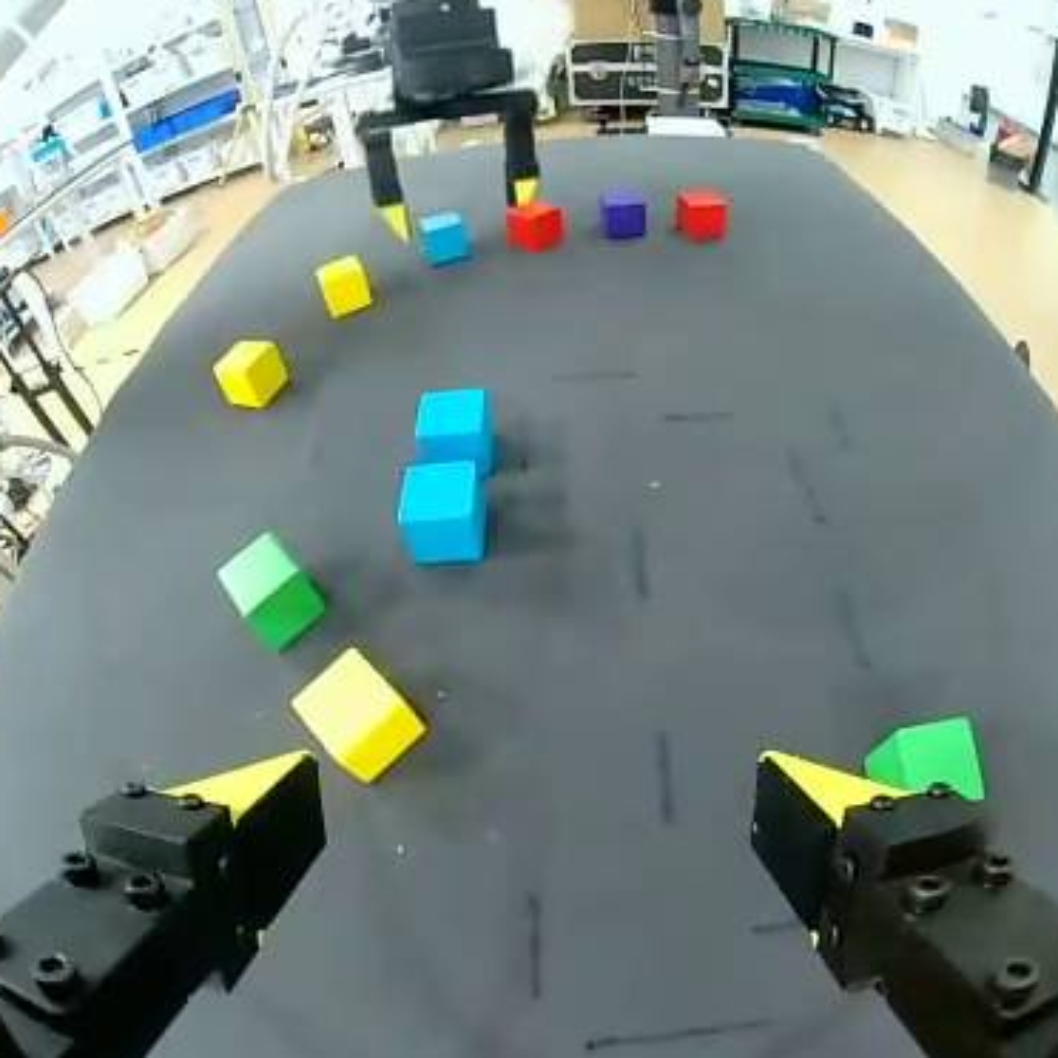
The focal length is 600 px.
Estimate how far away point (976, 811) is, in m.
0.061
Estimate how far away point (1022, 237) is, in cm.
208.6
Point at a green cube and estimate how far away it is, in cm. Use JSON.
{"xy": [265, 584], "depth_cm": 21.5}
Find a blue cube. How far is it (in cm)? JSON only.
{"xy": [442, 516], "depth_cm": 22.9}
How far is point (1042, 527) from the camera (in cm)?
23.8
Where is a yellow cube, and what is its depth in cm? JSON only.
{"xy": [354, 712], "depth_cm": 18.3}
